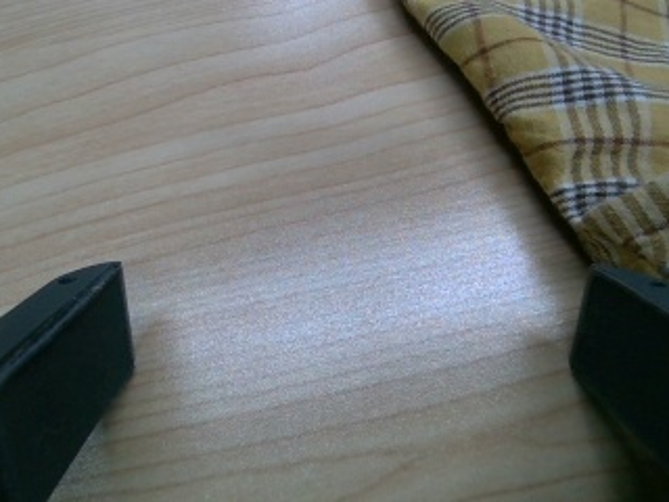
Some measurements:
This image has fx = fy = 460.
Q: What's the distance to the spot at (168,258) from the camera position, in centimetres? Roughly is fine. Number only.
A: 11
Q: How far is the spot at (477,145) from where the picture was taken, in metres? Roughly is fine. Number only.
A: 0.13
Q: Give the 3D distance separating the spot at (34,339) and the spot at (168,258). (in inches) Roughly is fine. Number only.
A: 2
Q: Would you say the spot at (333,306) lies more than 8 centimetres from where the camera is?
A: yes
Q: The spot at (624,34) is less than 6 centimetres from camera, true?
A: no
